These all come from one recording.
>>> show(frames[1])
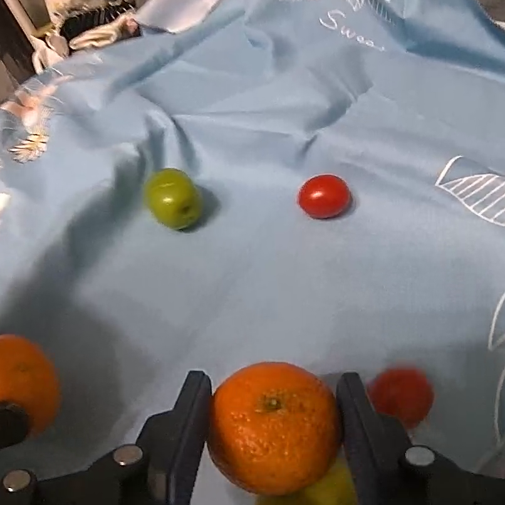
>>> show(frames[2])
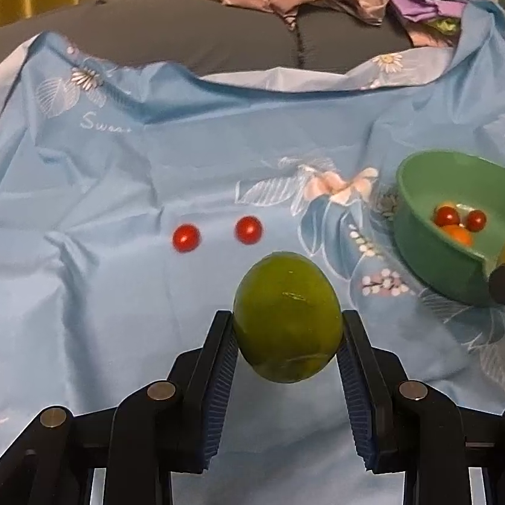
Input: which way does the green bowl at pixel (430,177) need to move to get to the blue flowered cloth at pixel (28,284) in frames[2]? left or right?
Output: left
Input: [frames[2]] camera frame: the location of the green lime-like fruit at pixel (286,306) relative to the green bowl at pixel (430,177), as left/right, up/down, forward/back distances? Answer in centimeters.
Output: left by 17.1 cm, then down by 7.8 cm, then back by 32.6 cm
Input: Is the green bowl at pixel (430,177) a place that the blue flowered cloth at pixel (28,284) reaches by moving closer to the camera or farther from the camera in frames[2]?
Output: farther
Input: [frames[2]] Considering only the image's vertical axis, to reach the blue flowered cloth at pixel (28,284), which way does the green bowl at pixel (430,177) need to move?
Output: down
